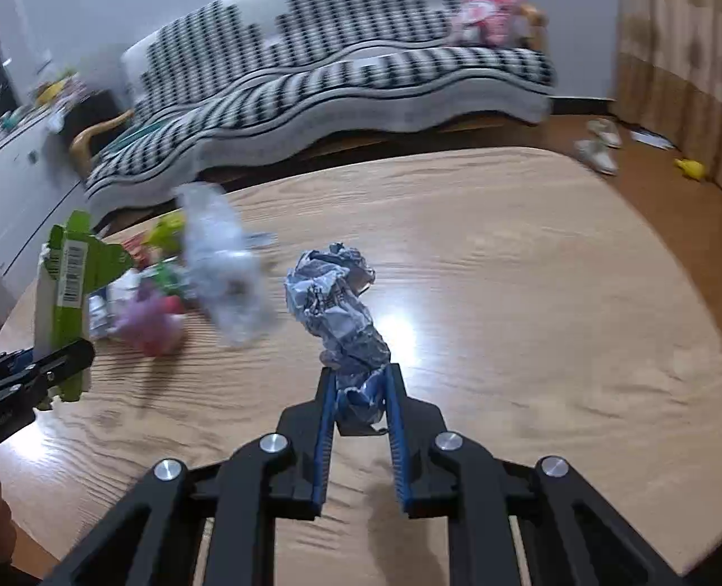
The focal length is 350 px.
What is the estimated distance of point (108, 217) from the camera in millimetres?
1004

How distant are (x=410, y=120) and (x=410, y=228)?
655mm

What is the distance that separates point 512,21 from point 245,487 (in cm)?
120.5

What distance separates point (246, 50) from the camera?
1.11 metres

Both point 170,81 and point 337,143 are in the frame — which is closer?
point 337,143

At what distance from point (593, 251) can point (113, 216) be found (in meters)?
1.36

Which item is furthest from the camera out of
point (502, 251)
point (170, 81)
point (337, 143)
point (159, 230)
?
point (170, 81)

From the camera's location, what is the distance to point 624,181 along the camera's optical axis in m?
1.03

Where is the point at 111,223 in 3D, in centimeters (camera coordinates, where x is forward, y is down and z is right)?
(102.4, -26.3, -92.9)

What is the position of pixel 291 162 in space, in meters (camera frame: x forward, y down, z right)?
(0.938, -0.378, -0.200)

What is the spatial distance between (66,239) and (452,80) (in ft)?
3.07

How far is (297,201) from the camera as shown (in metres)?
0.44

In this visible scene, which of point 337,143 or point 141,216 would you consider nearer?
point 337,143

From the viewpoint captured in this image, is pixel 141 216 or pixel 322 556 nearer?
pixel 322 556

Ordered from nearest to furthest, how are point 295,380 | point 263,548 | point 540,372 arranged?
1. point 263,548
2. point 540,372
3. point 295,380

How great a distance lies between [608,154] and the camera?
1.17m

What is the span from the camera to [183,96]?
3.861ft

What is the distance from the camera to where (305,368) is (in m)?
0.26

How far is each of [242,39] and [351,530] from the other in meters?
1.58

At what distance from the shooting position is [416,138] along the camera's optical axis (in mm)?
917

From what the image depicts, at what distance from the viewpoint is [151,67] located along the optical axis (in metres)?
1.10

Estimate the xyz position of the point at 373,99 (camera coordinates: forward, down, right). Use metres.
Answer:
(0.818, -0.517, 0.034)

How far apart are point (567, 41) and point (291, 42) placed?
1.44 meters
